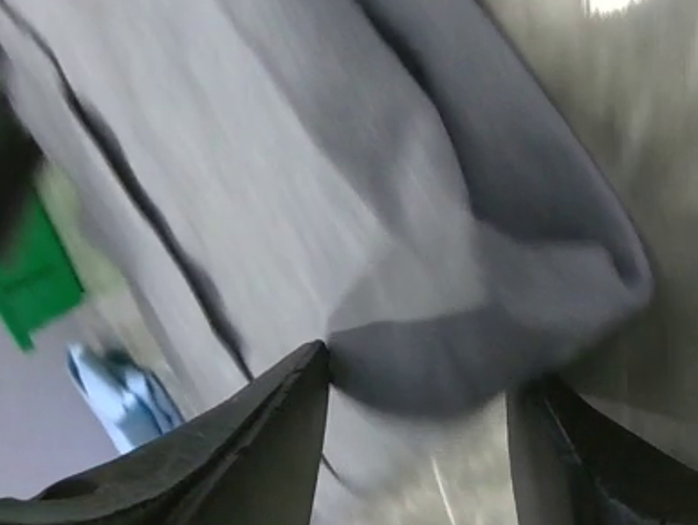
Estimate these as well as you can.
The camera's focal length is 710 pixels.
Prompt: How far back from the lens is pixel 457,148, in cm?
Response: 12.7

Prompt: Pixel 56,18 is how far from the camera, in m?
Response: 0.216

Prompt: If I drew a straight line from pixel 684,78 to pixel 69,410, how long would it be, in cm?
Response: 78.4

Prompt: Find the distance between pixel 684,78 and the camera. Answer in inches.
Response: 3.4

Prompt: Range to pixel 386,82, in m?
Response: 0.129

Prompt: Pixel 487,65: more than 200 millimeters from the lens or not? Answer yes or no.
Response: No

